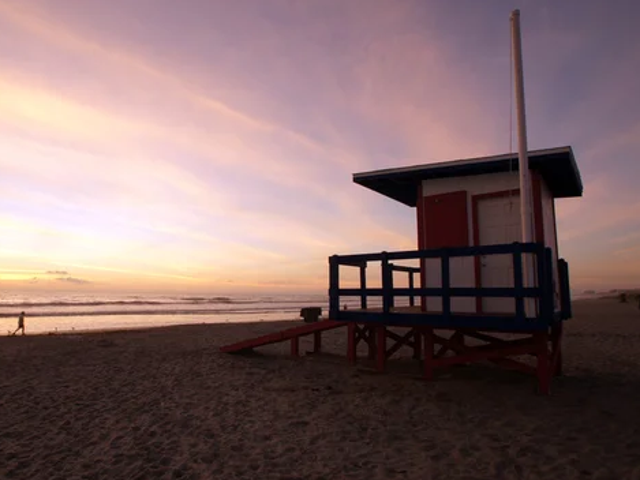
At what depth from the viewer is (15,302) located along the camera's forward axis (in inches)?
2197

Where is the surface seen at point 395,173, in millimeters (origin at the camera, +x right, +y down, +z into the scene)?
(1840, -1637, 11081)

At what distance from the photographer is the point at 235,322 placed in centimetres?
3114

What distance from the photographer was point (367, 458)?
18.5ft

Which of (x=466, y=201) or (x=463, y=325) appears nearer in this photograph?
(x=463, y=325)

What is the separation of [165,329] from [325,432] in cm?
1962

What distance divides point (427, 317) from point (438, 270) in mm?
1710

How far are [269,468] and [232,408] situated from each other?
2.69 m

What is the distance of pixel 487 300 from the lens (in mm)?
10151

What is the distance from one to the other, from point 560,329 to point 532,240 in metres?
3.17

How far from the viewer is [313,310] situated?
2481cm

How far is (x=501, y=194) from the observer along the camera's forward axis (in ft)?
33.8

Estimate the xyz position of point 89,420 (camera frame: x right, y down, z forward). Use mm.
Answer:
(-3928, 3084, 7110)

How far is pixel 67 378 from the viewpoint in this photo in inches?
403

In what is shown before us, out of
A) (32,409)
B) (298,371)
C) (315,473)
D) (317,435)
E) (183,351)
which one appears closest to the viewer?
(315,473)

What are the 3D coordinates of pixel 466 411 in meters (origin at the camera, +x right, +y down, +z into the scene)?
(2.44, 2.89, 7.55)

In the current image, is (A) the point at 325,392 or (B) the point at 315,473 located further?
(A) the point at 325,392

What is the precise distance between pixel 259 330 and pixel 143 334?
19.5ft

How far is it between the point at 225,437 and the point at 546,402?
5579mm

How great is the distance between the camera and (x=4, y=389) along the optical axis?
9.08 m

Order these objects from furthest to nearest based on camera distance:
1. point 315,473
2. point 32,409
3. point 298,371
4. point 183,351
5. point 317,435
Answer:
point 183,351 > point 298,371 > point 32,409 > point 317,435 > point 315,473

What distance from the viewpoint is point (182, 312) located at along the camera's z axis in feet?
145

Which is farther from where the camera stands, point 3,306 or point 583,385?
point 3,306
